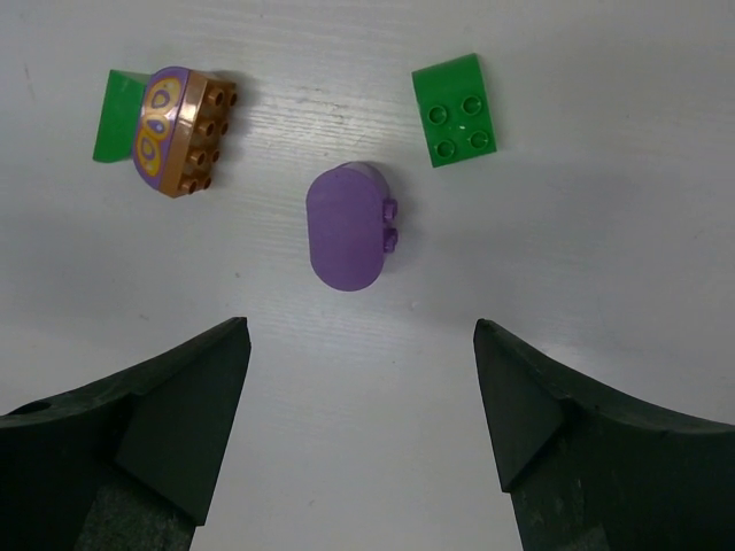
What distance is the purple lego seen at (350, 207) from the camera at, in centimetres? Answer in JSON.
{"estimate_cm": 22}
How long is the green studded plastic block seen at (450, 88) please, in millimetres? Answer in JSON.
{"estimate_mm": 46}
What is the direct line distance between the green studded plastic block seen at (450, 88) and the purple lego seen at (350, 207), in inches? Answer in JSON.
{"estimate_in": 3}
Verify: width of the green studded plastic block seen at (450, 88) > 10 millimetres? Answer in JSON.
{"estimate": true}
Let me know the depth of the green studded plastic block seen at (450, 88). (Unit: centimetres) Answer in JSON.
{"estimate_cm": 21}
